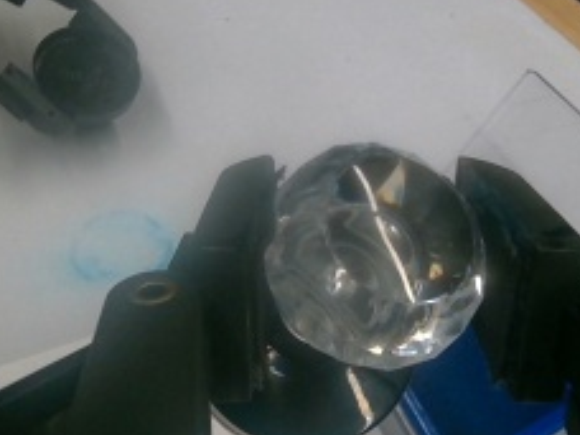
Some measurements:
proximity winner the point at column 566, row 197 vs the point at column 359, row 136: point at column 566, row 197
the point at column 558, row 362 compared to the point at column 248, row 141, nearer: point at column 558, row 362
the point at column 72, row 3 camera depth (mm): 317
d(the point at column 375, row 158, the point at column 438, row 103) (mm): 307
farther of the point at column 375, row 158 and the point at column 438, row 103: point at column 438, row 103
